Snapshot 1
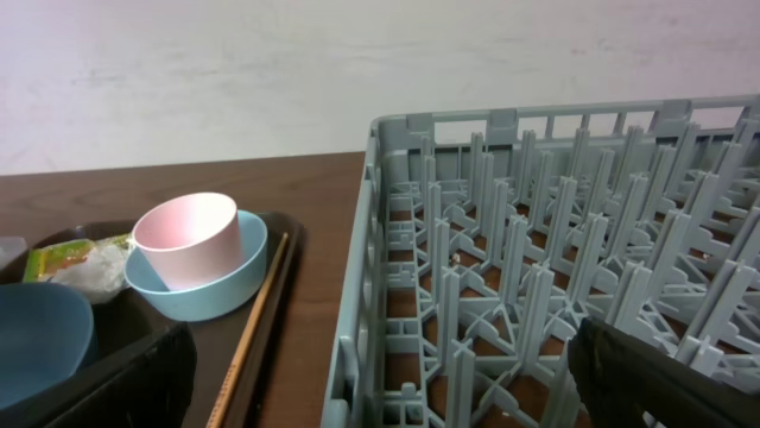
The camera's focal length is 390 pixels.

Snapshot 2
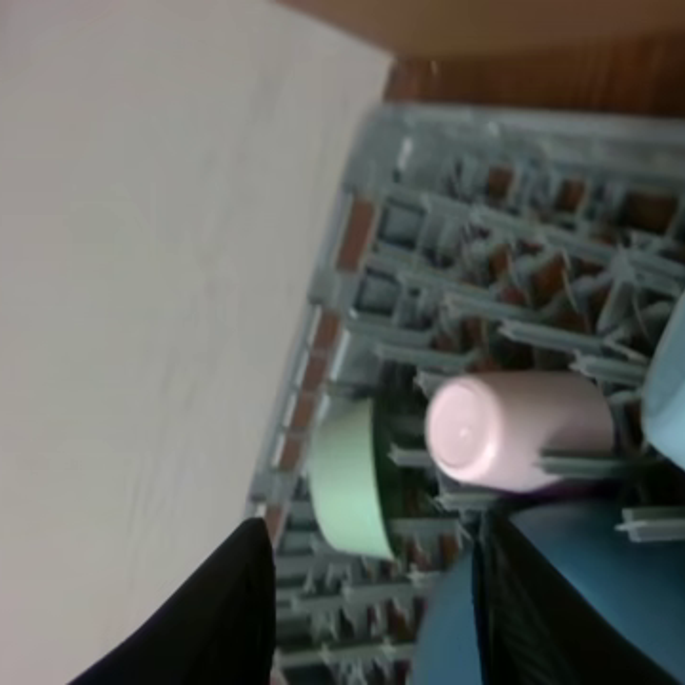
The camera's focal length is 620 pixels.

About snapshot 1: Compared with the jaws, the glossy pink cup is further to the left in the image.
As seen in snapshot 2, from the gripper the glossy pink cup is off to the right.
